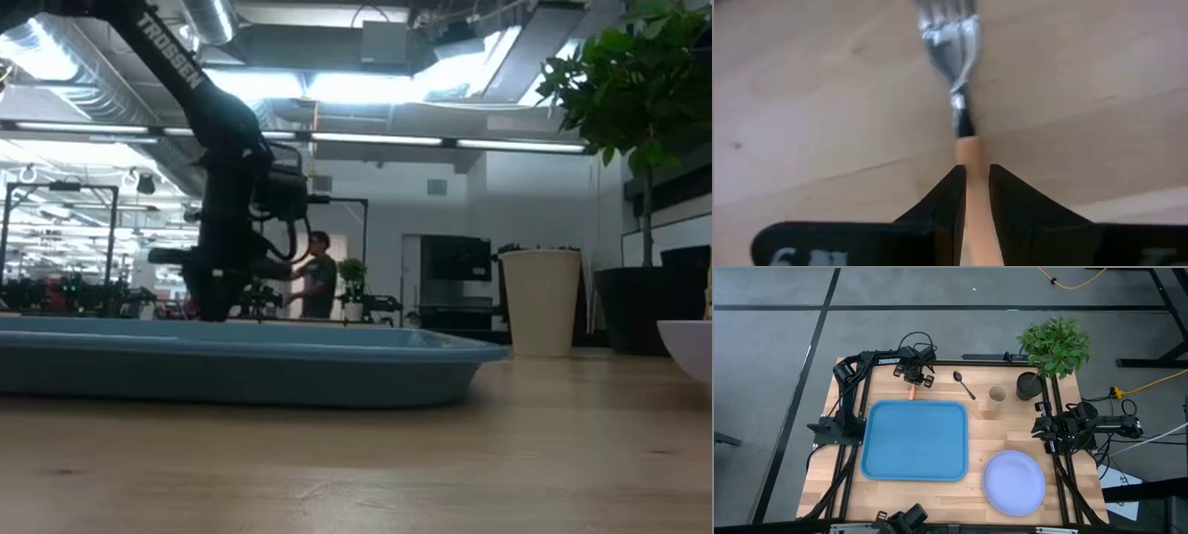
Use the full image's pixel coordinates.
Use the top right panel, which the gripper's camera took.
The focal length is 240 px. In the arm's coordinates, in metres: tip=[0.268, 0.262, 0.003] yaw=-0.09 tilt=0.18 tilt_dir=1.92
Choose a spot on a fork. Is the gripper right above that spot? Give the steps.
Fork: at (958, 51)
Going straight down, the gripper lands at: (975, 176)
Offset right in the picture ≈ -0.008 m
Offset up in the picture ≈ 0.055 m
Picture right, in the arm's axes = (cos(yaw), sin(yaw)) = (cos(-0.09), sin(-0.09)) = (0.996, -0.090)
Picture up, in the arm's axes = (-sin(yaw), cos(yaw)) = (0.090, 0.996)
Move = offset right × picture right + offset up × picture up = -0.008 × (0.996, -0.090) + 0.055 × (0.090, 0.996) = (-0.003, 0.056) m
New position = tip + move = (0.268, 0.262) + (-0.003, 0.056) = (0.265, 0.318) m
Length of the move = √((-0.003)² + 0.056²) = 0.056 m
Lined up (within 0.02 m)? 0.056 ≥ 0.02, so no
